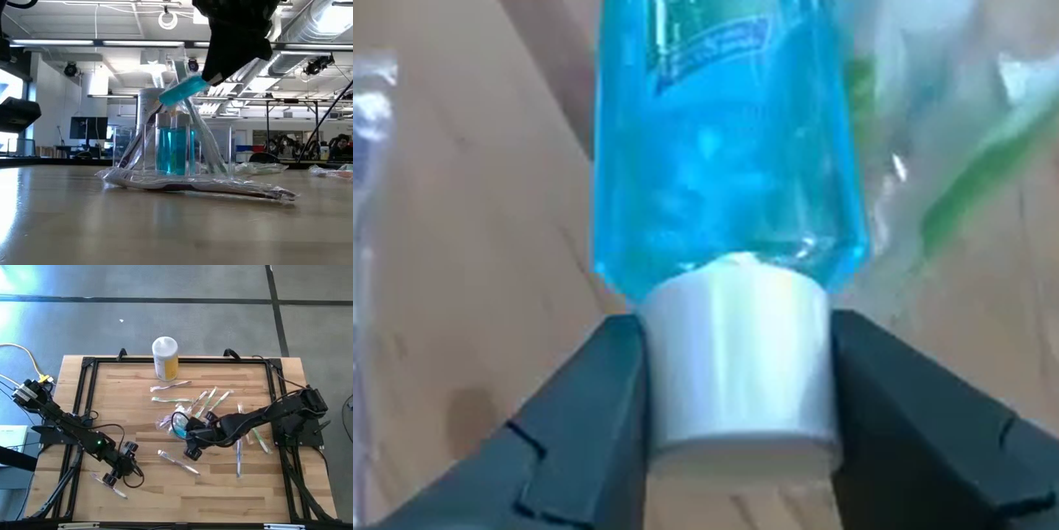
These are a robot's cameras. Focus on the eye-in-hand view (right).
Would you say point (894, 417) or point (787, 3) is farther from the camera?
point (787, 3)
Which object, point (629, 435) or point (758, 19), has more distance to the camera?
point (758, 19)
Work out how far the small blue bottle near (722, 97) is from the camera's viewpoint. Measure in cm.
10
